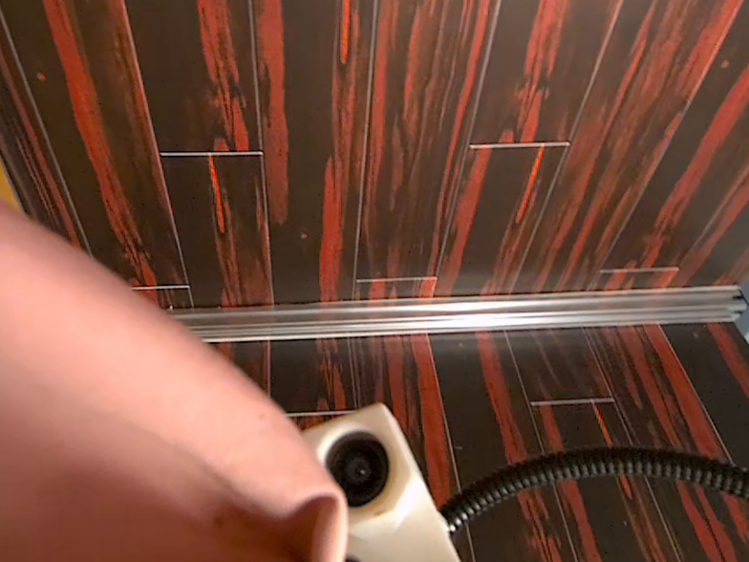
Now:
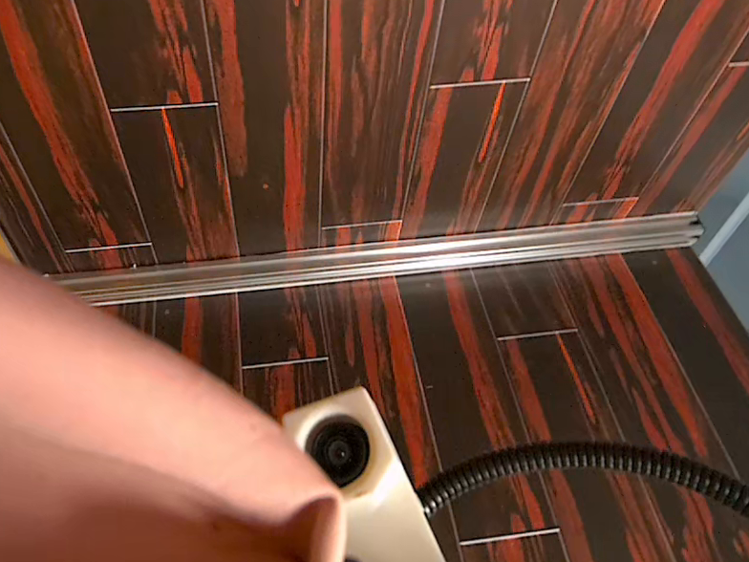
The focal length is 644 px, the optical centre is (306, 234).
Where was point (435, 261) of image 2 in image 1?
[468, 321]
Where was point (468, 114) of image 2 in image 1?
[506, 175]
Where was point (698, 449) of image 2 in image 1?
[742, 529]
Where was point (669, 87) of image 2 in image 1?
[710, 158]
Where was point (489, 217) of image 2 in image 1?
[525, 279]
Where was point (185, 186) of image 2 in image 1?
[226, 231]
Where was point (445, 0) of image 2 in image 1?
[487, 63]
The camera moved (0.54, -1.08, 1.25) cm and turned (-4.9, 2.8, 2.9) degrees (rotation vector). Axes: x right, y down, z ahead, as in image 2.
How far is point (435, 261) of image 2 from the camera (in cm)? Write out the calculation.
Same point in image 1: (468, 321)
Lens distortion: small
Without the rotation = (468, 321) rotated by (4.9, -2.8, -2.9) degrees = (437, 257)
Shift in y = 257 - 261 = -4 px, too small to triangulate
Estimated depth ≈ 90.7 cm
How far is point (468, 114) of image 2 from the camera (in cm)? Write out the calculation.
Same point in image 1: (506, 175)
Lens distortion: small, but non-square pixels can throw off triangulation
Estimated depth ≈ 72.5 cm
